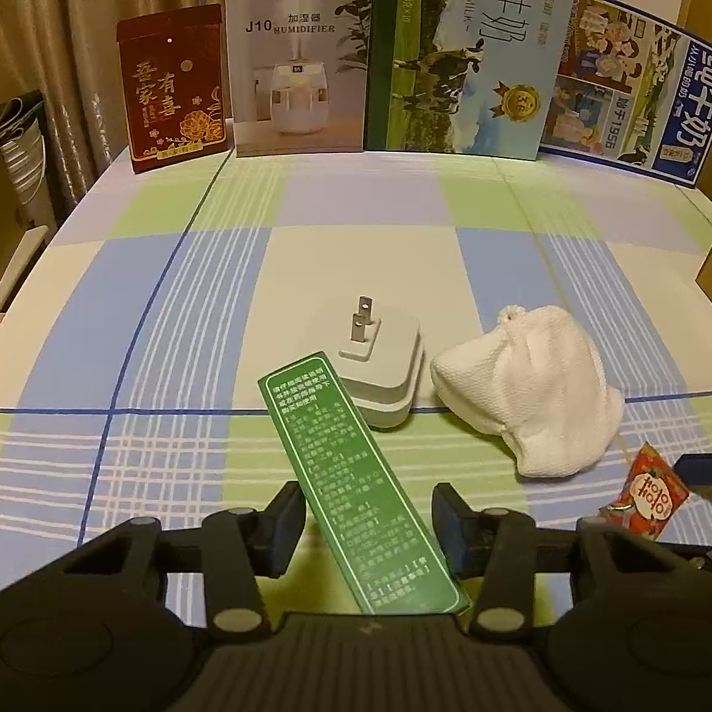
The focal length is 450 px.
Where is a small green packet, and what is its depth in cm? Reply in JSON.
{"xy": [389, 562], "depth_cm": 12.2}
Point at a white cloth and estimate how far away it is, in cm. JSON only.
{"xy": [530, 382], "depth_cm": 20.2}
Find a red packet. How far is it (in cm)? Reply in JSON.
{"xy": [654, 491], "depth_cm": 18.4}
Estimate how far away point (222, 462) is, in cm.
20.8
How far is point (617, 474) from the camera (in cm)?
21.3
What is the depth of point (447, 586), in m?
0.118
